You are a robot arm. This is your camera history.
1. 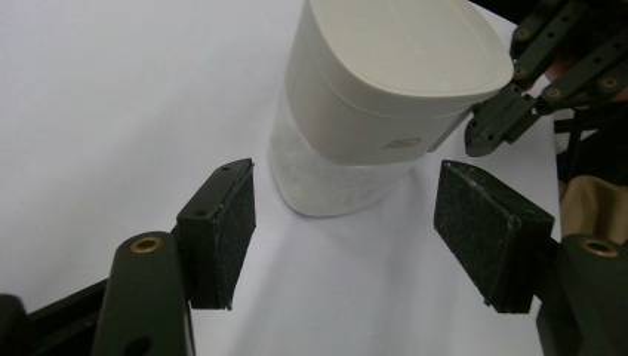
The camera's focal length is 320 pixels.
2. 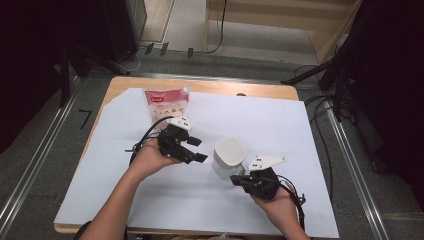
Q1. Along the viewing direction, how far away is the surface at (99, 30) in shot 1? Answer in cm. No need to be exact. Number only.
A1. 23

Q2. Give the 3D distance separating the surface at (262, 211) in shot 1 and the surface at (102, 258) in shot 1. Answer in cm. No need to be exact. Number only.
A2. 9

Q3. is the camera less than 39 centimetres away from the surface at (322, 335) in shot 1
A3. Yep

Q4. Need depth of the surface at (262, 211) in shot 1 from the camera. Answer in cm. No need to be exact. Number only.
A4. 20

